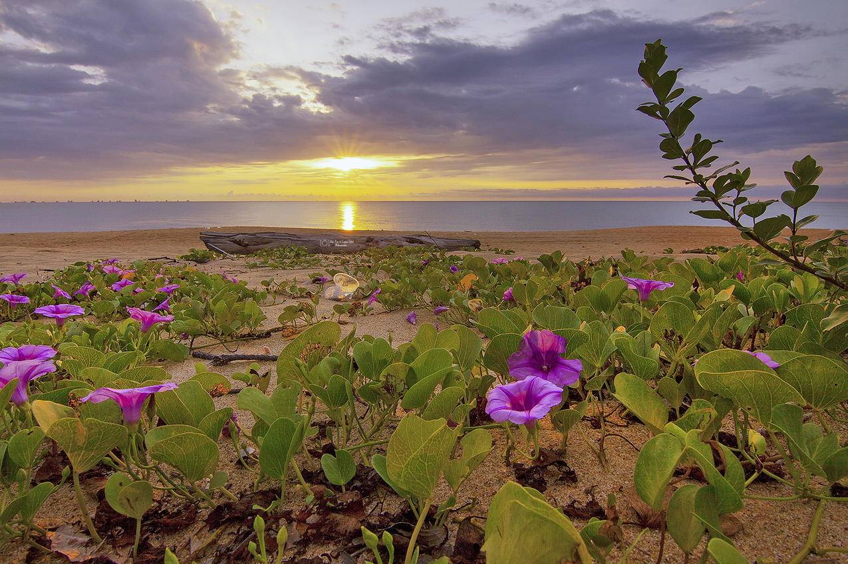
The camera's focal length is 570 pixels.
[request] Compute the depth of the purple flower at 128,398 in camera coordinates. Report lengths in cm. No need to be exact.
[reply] Looks like 39 cm.
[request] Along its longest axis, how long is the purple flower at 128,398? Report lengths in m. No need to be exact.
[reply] around 0.07 m
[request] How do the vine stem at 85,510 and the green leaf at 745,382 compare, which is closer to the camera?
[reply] It's the green leaf.
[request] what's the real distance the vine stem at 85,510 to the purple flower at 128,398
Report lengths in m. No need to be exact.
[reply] Roughly 0.08 m in a straight line.
